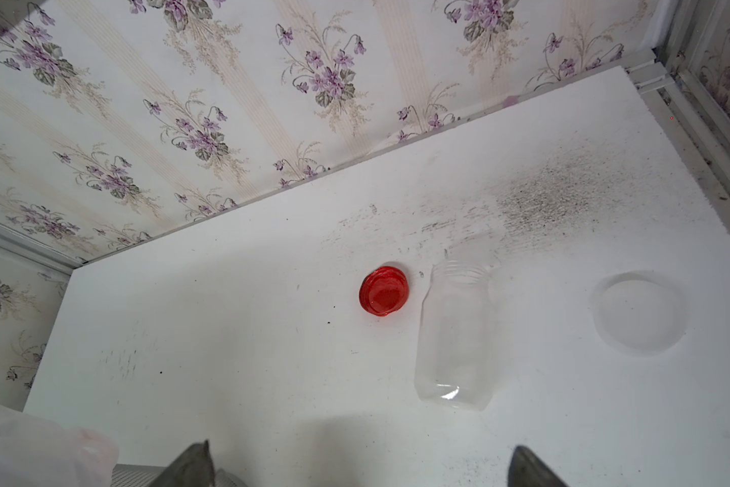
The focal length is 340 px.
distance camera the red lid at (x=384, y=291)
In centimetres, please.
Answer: 44.3 centimetres
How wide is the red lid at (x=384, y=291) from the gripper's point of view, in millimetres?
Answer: 65 millimetres
